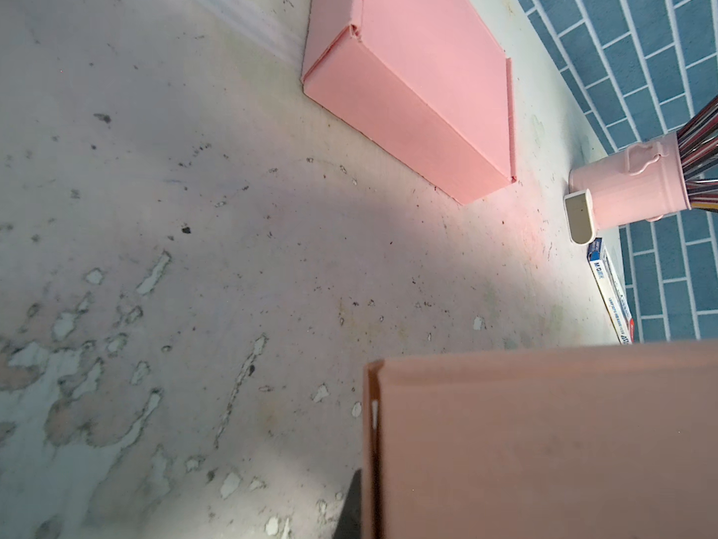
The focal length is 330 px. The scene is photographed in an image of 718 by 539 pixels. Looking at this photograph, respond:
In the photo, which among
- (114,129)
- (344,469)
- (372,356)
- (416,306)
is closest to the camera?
(114,129)

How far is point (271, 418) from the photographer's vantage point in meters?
0.139

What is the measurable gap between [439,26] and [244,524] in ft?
0.820

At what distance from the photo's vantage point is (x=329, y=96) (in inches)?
7.02

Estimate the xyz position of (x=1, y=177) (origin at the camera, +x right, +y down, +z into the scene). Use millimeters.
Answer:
(-102, -25, 104)

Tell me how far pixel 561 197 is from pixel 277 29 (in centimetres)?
40.3

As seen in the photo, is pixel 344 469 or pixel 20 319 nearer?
pixel 20 319

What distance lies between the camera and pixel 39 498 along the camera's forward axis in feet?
0.310

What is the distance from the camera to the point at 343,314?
172 millimetres

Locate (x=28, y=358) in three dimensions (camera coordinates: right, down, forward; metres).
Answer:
(-0.094, 0.024, 0.099)

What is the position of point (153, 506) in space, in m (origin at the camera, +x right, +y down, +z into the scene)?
(-0.067, 0.073, 0.110)

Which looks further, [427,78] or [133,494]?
[427,78]

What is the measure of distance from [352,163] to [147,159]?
99 millimetres

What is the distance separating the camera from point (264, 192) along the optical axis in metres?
0.156

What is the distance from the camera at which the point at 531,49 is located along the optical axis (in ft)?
1.463

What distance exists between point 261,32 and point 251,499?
0.194m

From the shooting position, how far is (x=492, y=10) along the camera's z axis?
1.230 feet

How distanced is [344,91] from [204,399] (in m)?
0.147

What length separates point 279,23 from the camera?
0.585 ft

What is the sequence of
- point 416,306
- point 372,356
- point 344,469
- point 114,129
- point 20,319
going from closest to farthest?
point 20,319 → point 114,129 → point 344,469 → point 372,356 → point 416,306

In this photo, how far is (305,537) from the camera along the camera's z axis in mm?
139

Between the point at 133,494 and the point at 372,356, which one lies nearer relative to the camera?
the point at 133,494

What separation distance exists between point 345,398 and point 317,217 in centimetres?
8.6
